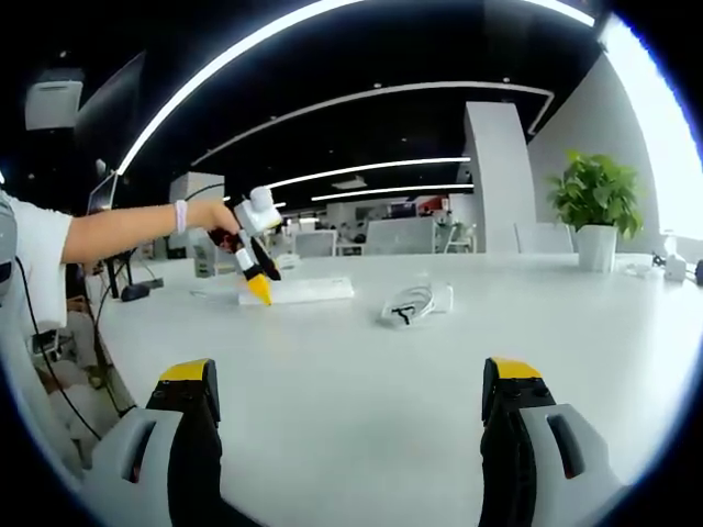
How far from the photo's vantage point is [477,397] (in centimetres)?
12.2

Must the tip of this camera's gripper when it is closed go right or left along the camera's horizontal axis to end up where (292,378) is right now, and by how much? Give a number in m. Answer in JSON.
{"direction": "left", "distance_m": 0.058}

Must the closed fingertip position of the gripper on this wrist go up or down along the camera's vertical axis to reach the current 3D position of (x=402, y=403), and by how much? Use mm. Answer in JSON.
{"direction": "down", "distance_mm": 37}

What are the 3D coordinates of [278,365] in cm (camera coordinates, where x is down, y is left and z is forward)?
(9.0, 6.4, 18.6)

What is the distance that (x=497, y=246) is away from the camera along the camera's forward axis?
8.269 feet

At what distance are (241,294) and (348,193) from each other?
479.7 centimetres

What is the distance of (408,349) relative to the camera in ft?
0.691

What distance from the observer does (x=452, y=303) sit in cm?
30.0

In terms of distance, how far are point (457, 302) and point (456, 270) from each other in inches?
12.27

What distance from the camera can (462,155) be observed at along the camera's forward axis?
143.74 inches

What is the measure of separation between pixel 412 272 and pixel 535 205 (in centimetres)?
287.8

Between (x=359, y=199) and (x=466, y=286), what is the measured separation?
15.420 ft

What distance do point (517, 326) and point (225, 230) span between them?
47.1cm

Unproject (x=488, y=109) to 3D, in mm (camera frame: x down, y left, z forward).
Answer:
(-2142, -1907, 2265)

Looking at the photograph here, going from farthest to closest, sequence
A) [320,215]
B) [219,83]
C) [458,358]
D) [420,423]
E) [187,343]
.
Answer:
[320,215] > [219,83] > [187,343] > [458,358] > [420,423]

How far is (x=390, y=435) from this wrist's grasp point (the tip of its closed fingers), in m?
0.049

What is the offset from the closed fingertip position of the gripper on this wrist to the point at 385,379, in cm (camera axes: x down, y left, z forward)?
(3.4, -1.5, 3.5)

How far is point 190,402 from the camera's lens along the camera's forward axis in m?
0.060

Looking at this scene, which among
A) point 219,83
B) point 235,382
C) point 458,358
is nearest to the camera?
point 235,382

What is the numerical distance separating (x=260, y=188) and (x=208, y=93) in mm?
3018

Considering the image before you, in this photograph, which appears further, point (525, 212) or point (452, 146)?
point (452, 146)

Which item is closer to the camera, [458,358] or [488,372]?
[488,372]

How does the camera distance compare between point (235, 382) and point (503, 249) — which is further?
point (503, 249)

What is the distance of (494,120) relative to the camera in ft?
7.440

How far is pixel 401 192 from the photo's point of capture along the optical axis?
184.39 inches

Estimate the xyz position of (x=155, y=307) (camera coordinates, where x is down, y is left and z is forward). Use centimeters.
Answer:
(8.9, 39.0, 33.7)

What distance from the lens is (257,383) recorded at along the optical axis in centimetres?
15.4
